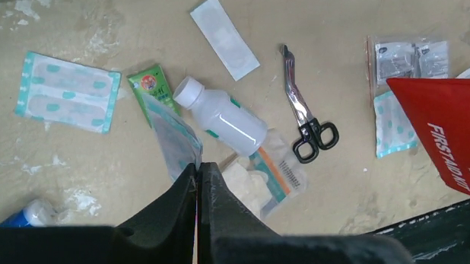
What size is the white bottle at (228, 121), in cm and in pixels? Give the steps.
Actual size ≈ 10.2 cm
Edges: (180, 85), (260, 146)
Apparent size = √((260 − 180)² + (146 − 85)²) = 101 px
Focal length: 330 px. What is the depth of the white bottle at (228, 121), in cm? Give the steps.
Depth = focal length × actual size ÷ apparent size = 330 × 10.2 ÷ 101 = 33.3 cm
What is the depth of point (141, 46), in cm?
33.0
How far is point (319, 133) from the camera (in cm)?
40.0
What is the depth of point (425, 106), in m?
0.262
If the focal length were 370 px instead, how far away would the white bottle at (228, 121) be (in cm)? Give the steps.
Depth = focal length × actual size ÷ apparent size = 370 × 10.2 ÷ 101 = 37.4 cm
